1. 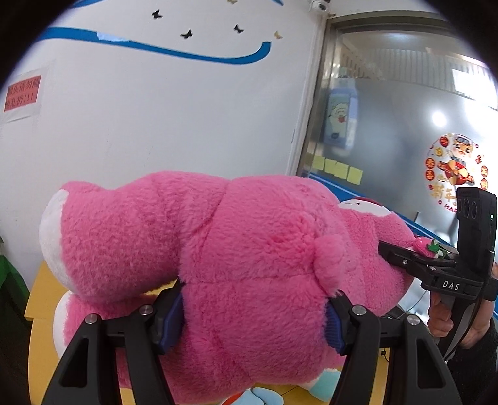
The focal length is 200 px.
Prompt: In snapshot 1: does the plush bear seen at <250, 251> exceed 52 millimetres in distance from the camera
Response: Yep

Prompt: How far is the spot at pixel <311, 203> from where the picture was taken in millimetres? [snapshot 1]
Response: ~103 millimetres

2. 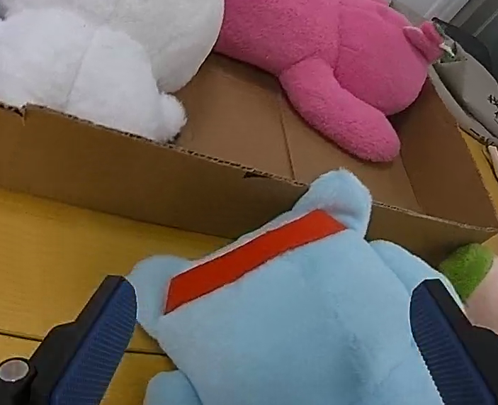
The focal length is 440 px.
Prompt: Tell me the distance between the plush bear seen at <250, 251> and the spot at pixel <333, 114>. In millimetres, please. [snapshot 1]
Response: ~1084 millimetres

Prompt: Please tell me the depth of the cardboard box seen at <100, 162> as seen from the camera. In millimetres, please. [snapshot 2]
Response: ~207 millimetres

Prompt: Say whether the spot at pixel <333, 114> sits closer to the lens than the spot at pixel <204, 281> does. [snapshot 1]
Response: Nope

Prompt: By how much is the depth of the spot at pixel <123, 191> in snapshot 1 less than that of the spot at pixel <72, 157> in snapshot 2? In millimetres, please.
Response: 110 millimetres

